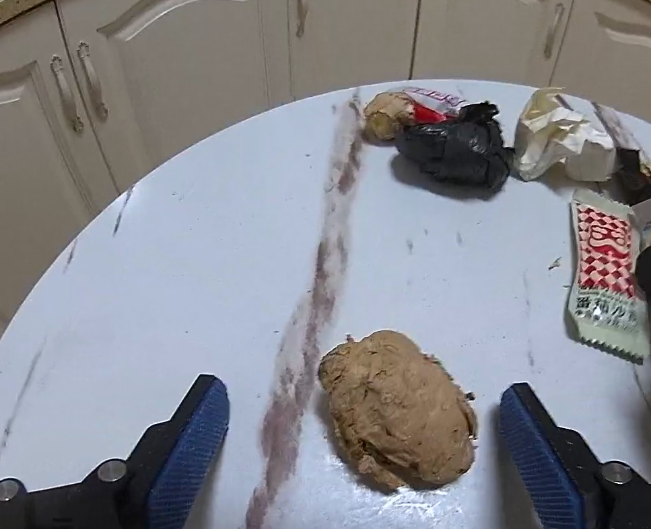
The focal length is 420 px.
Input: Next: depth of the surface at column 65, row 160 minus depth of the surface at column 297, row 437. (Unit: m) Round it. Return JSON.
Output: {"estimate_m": 0.51}
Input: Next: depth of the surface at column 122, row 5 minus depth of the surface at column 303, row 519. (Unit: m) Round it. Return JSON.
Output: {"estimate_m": 0.43}
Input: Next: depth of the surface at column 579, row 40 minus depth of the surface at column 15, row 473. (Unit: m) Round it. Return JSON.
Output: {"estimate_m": 0.61}
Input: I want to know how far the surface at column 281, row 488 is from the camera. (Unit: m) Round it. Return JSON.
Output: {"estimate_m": 0.12}
